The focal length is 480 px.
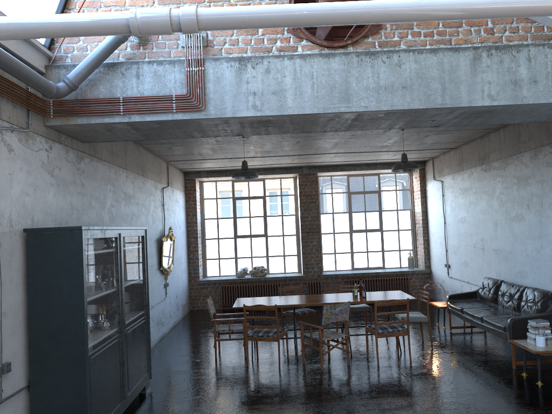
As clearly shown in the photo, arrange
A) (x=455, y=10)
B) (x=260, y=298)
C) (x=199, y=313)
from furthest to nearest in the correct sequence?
(x=199, y=313)
(x=260, y=298)
(x=455, y=10)

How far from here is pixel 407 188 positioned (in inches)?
566

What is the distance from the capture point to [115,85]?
5.24 m

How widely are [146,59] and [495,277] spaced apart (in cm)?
776

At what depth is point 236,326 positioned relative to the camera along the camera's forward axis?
8.57 meters

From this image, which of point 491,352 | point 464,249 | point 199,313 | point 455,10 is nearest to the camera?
point 455,10

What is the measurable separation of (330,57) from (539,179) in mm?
4622

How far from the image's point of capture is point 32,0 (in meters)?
4.85

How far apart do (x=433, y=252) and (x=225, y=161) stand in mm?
6194

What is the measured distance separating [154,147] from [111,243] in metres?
4.31

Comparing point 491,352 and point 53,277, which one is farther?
point 491,352

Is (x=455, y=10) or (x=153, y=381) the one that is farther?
(x=153, y=381)

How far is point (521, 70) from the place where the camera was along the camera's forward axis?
5265 mm

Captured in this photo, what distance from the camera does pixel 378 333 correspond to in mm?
7460

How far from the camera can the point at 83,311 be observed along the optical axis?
4.60 metres

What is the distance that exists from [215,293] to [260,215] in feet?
8.71

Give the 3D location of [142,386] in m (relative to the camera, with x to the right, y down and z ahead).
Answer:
(-1.80, 2.42, 6.43)

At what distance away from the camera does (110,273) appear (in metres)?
5.48

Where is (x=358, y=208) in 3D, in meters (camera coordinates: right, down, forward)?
(2.48, 0.06, 14.33)

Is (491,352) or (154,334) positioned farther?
(154,334)

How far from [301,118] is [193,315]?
8449mm

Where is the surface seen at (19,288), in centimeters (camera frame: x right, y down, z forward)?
(-246, 78, 458)

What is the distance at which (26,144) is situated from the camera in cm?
484
